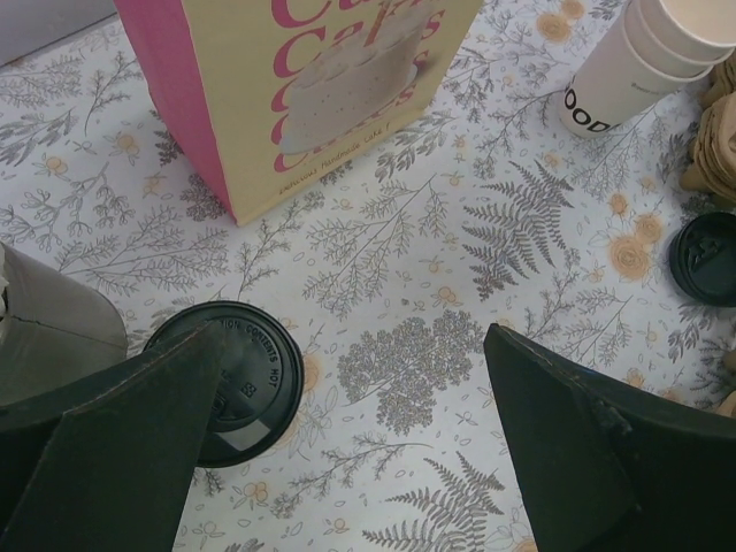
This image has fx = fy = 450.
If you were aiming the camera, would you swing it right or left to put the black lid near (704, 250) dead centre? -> right
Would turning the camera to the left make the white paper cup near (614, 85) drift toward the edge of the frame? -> yes
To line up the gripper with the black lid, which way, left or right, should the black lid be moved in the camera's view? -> left
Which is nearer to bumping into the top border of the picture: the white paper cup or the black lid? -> the white paper cup
